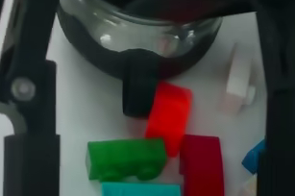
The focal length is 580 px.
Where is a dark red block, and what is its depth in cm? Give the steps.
Position in the image: (204, 189)
Edges: (183, 189), (224, 189)
Size in the image = 224 - 183 = 41 px
True size ≈ 1.7 cm
Depth = focal length × true size / size in the image = 580 × 1.7 / 41 = 24.0 cm
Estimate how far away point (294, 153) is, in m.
0.16
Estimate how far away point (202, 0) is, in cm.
14.6
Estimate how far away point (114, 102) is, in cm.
26.1
